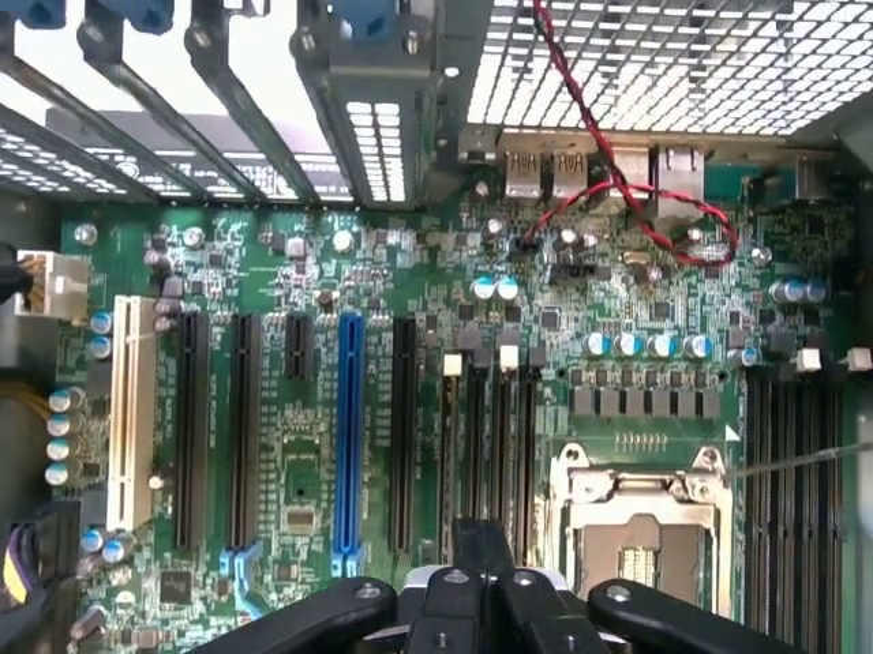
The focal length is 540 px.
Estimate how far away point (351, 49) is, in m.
0.10
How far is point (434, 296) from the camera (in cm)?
21.4
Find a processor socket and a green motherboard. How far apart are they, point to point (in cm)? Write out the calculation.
Processor socket: at (656, 530), depth ~ 21.2 cm
Green motherboard: at (505, 384), depth ~ 20.9 cm
Gap across the image ~ 8.5 cm
Depth gap = 21.2 - 20.9 = 0.3 cm
Total distance = sqrt(gap across the image**2 + depth gap**2) = sqrt(8.5**2 + 0.3**2) = 8.5 cm
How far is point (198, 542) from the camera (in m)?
0.20
